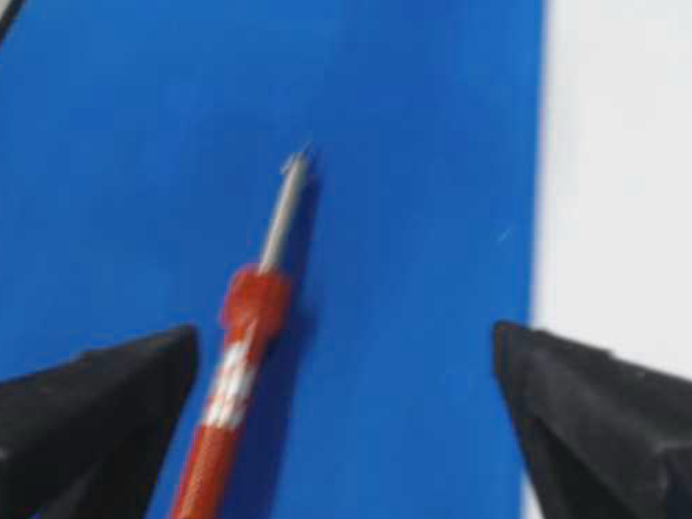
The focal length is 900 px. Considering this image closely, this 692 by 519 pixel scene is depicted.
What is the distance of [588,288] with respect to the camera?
36.1cm

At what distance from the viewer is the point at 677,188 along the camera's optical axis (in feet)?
1.253

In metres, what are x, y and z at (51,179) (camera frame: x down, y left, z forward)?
(-0.036, 0.133, 0.410)

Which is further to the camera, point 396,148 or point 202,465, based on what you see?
point 396,148

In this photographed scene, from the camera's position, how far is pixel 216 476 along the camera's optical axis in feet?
1.001

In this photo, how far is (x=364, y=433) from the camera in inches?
13.48

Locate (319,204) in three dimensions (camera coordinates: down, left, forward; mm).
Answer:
(-24, 12, 395)

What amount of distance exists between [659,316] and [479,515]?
0.354ft

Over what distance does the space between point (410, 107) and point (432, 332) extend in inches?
4.48

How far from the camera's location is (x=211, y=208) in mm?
395

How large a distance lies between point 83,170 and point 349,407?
0.548 feet

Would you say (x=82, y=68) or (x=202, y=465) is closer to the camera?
(x=202, y=465)

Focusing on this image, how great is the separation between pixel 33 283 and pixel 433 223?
6.77 inches

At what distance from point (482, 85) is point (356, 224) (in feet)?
0.304

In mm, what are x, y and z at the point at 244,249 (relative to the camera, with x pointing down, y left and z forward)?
(-4, 43, 381)

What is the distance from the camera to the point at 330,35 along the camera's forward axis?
43.6 centimetres

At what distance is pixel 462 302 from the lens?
367 millimetres

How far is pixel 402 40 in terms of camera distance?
1.425 ft

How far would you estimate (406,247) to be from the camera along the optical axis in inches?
15.13
